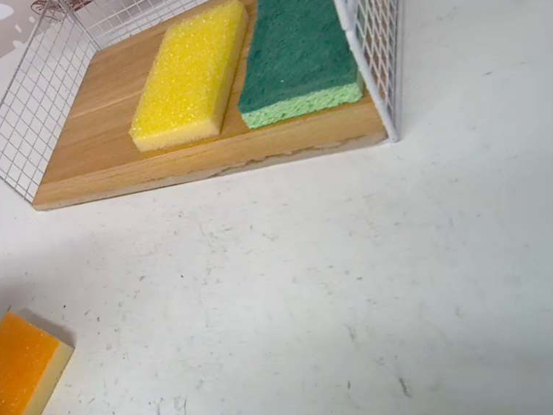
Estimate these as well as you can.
[INFO] closer to camera (pixel (x=199, y=174) vs pixel (x=504, y=176)): pixel (x=504, y=176)
[INFO] depth of pixel (x=380, y=2): 321 mm
[INFO] farther from camera (pixel (x=429, y=249) vs pixel (x=492, y=413)): pixel (x=429, y=249)
[INFO] depth to pixel (x=222, y=338): 277 mm
[INFO] pixel (x=452, y=292) depth: 252 mm
[INFO] d(pixel (x=222, y=338), pixel (x=452, y=292)): 111 mm
[INFO] estimated 3D distance, pixel (x=380, y=2) to pixel (x=492, y=413): 211 mm
[INFO] pixel (x=504, y=176) to pixel (x=199, y=174) straight line: 165 mm
